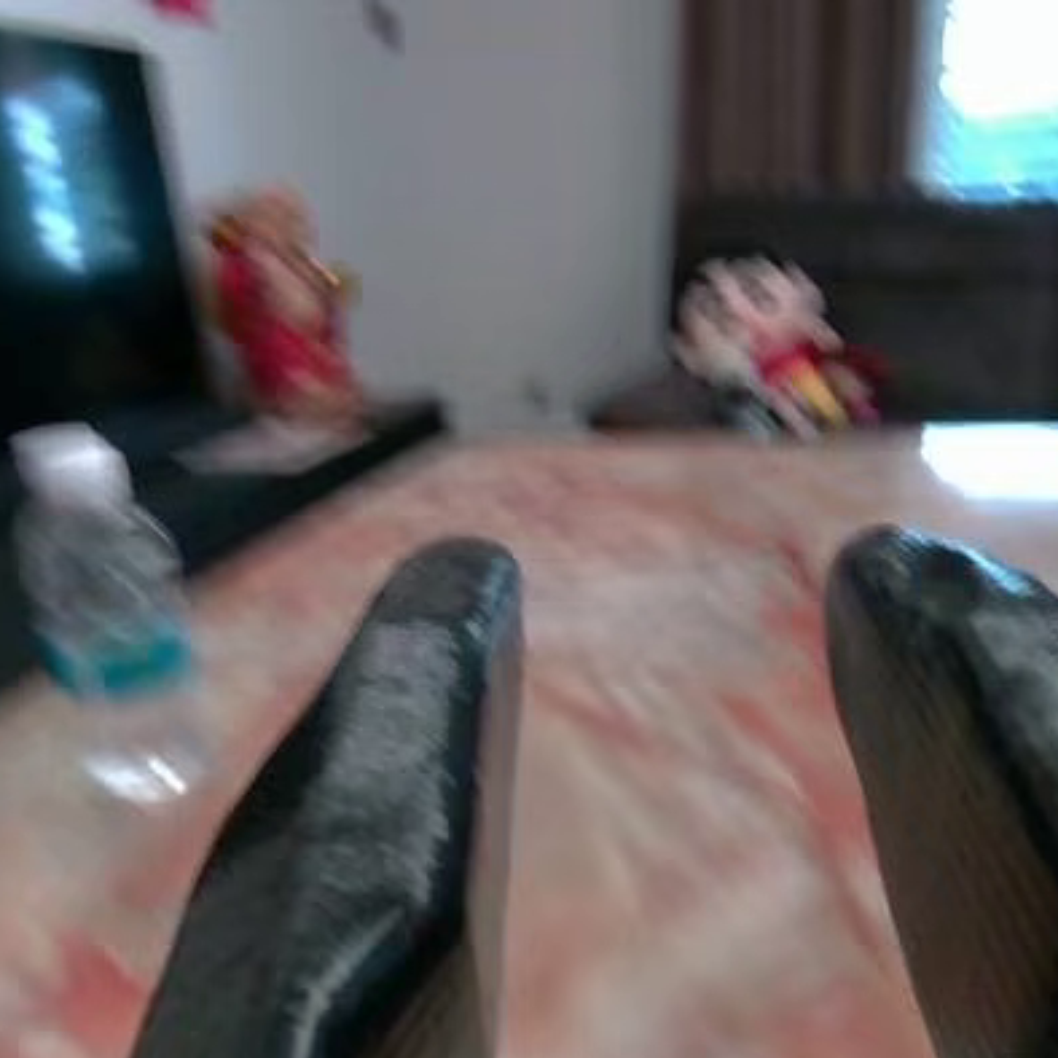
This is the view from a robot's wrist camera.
(1) How wide does the hand have to open to take the bottle, in metres? Tell me briefly.
Solution: That'd be about 0.056 meters.
(2) How far from the camera would you say the bottle is, in metres? Tell me briefly.
Solution: About 0.405 meters from the camera.
(3) Measure the bottle for me, longest side. [metres] Tell me briefly.
Solution: Somewhere around 0.148 meters.
